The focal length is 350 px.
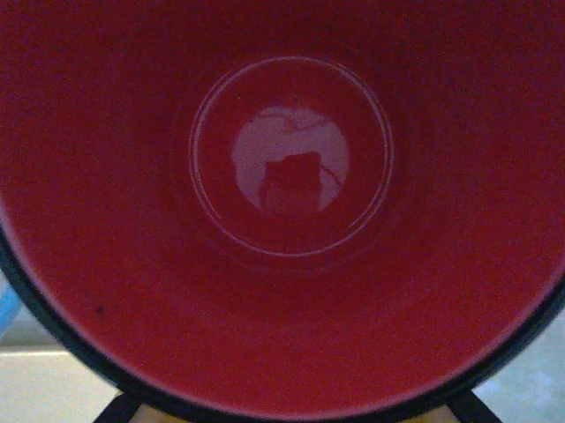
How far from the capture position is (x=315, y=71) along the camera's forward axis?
0.12 m

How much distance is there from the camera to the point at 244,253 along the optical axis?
11.8 centimetres

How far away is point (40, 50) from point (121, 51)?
0.068 ft

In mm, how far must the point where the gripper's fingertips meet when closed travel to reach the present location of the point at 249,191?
58

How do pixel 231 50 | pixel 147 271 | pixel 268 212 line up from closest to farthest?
pixel 147 271
pixel 231 50
pixel 268 212

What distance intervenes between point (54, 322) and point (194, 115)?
85 millimetres

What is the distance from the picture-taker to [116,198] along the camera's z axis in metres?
0.07

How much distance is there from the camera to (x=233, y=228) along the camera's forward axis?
0.411 feet

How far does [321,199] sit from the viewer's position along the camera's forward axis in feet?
0.42

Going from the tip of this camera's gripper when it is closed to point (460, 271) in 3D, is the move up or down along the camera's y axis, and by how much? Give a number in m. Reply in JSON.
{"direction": "up", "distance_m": 0.025}

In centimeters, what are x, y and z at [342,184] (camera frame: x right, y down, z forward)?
(2.1, -1.0, 12.7)

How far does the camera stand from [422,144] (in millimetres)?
103

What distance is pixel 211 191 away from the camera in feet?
0.41

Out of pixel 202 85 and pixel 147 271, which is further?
pixel 202 85

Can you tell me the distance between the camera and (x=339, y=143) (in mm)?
125

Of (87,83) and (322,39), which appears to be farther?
(322,39)

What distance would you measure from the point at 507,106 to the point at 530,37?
0.48 inches

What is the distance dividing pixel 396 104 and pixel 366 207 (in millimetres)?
37

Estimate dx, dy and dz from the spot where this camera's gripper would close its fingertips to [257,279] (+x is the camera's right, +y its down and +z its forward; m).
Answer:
(-0.010, -0.016, 0.009)

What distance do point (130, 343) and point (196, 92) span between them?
8.4 cm

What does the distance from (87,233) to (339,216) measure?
87mm

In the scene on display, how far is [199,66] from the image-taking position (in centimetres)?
10.2

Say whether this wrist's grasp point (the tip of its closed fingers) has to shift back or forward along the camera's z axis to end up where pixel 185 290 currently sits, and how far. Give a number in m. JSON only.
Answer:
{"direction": "back", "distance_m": 0.017}

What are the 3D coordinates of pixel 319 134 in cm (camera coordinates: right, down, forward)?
(1.2, -2.8, 12.5)

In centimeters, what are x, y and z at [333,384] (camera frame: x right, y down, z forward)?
(0.8, 2.8, 5.6)

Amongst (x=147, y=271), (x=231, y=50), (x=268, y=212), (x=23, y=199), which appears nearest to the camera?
(x=23, y=199)
